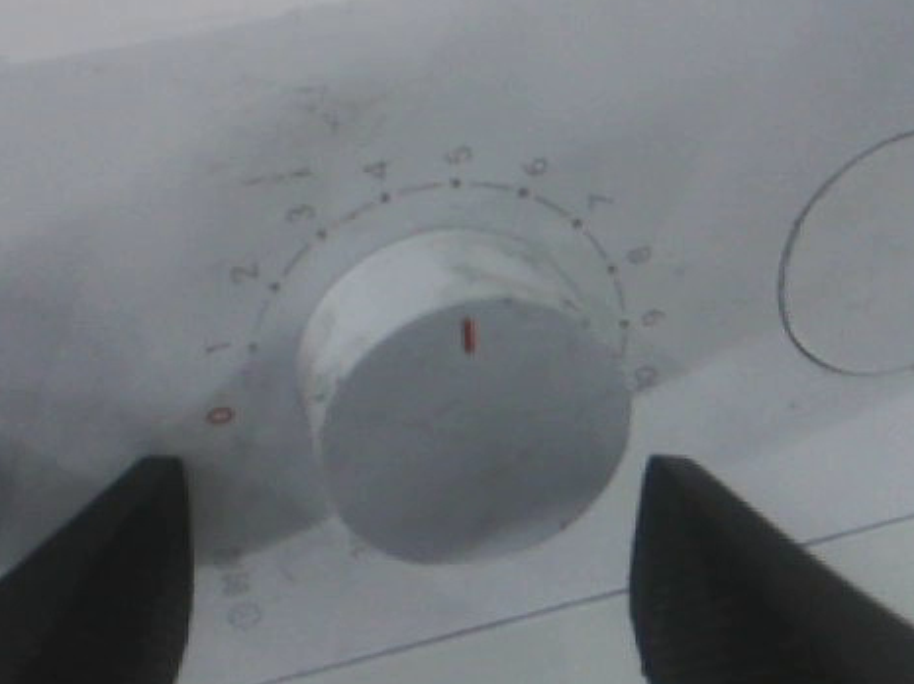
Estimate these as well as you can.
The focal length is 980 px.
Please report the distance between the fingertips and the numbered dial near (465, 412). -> 2.2 cm
